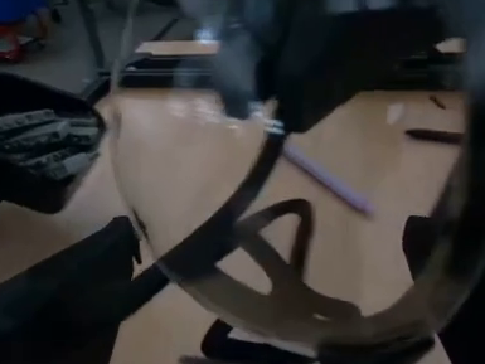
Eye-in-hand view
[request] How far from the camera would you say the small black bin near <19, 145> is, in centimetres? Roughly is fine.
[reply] 31
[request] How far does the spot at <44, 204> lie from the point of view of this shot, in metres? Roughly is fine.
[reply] 0.31
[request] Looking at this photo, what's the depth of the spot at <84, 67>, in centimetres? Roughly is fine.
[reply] 262
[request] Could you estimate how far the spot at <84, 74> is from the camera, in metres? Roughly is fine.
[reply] 2.53
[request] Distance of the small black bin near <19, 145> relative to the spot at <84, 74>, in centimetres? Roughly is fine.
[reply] 246
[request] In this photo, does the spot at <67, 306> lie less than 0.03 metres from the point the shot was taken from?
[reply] no
